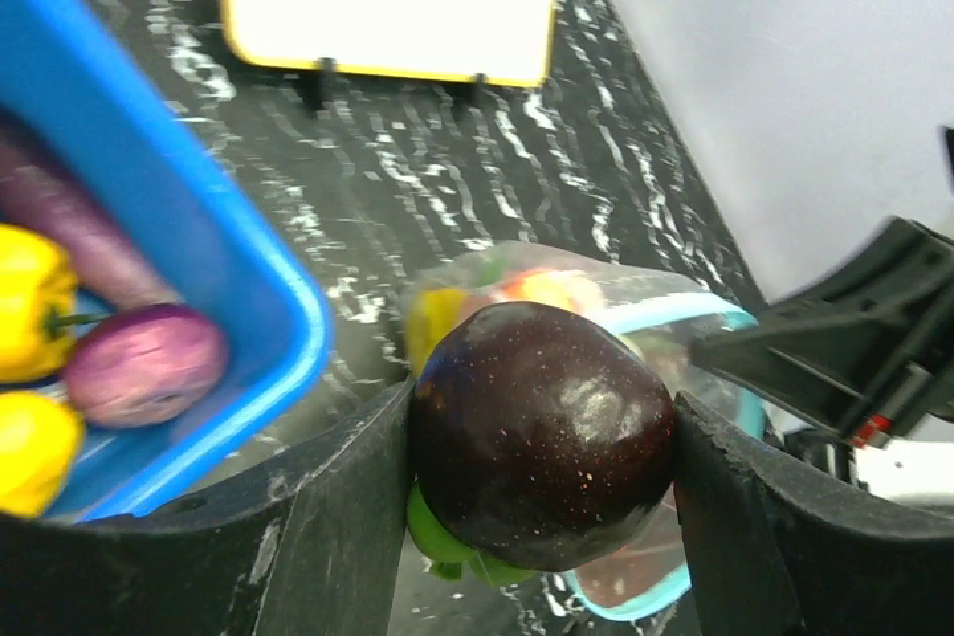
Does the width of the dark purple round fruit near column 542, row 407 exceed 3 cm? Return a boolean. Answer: True
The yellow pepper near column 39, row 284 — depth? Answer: 26.9 cm.
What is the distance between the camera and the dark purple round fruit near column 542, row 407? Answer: 11.1 cm.
